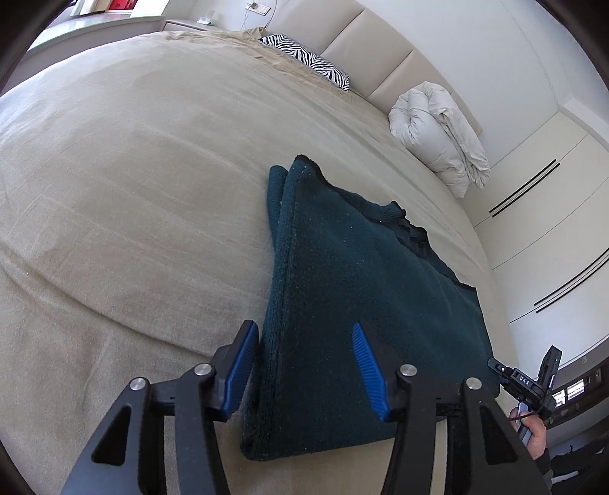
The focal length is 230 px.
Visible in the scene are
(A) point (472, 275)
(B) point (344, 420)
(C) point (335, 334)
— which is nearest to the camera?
(B) point (344, 420)

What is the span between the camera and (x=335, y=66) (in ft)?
3.900

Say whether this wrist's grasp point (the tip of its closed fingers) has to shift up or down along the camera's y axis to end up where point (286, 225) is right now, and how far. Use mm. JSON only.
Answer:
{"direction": "up", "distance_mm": 62}

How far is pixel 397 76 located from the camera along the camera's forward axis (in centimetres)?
117.9

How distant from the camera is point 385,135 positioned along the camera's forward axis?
87.2 cm

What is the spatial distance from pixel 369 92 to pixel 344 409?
72.18 inches

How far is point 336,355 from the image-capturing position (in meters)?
0.151

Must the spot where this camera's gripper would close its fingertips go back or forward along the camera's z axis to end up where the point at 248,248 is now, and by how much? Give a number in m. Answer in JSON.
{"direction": "forward", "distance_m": 0.030}

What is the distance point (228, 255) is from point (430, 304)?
0.250 metres

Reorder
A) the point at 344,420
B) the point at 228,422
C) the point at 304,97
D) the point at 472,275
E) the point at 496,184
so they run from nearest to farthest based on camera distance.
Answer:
the point at 228,422 → the point at 344,420 → the point at 304,97 → the point at 472,275 → the point at 496,184

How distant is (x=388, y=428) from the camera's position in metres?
0.144

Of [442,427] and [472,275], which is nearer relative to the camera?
[442,427]

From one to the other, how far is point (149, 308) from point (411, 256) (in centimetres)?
29.7

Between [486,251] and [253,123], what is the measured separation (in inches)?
87.08

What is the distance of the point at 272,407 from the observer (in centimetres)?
10.8

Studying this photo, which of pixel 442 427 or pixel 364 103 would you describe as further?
pixel 364 103

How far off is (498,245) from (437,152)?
1229 mm

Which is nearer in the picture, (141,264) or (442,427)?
(141,264)

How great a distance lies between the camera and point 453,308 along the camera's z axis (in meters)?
0.315

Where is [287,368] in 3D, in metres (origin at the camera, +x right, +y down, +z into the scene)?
(-0.010, 0.062, 0.126)

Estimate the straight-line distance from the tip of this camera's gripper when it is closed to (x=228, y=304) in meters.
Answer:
0.046

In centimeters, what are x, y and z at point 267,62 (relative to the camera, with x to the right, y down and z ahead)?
(-12.4, -66.4, 56.2)

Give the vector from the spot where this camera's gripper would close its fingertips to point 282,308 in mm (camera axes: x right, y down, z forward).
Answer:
(-14, -6, 13)

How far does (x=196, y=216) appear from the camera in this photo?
0.146m

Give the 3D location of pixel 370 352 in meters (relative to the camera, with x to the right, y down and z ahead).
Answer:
(0.027, 0.037, 0.087)

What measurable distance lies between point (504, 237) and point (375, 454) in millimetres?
2233

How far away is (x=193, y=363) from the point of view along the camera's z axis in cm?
10.2
